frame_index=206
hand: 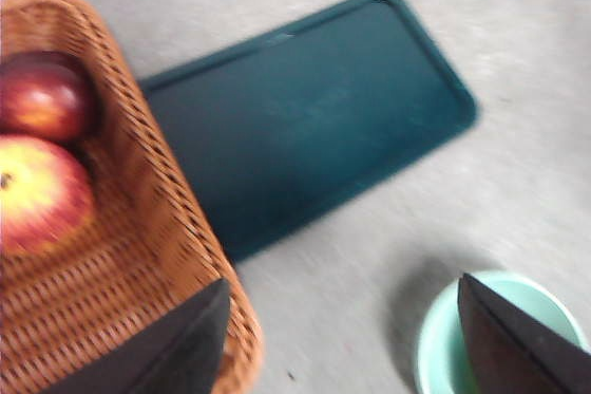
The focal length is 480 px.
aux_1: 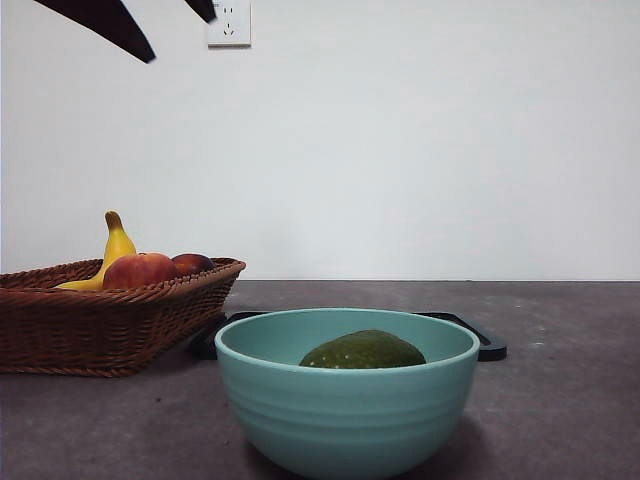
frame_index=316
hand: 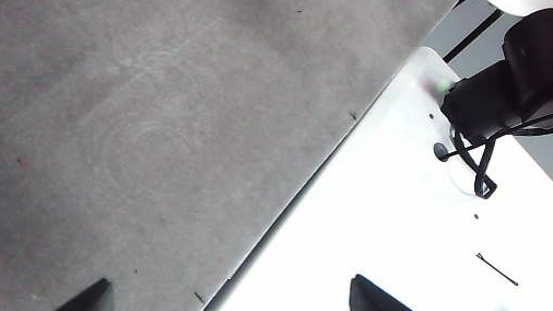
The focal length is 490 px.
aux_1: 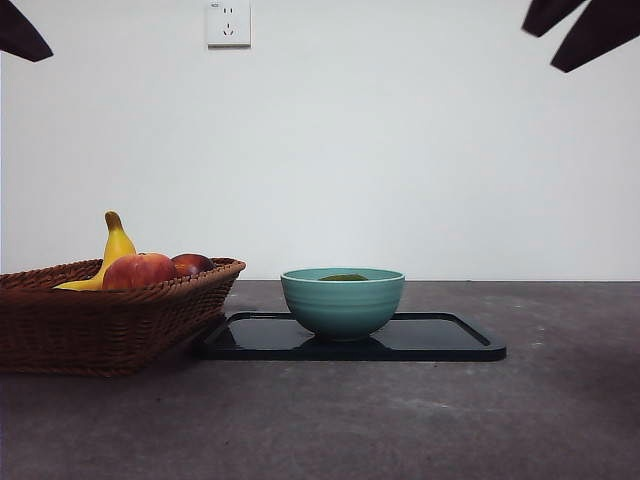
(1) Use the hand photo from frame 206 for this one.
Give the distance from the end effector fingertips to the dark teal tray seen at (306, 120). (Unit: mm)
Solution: 286 millimeters in a straight line.
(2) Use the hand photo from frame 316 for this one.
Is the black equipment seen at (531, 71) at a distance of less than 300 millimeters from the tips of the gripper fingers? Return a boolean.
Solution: false
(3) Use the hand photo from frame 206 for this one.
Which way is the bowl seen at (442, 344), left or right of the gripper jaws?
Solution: The answer is right.
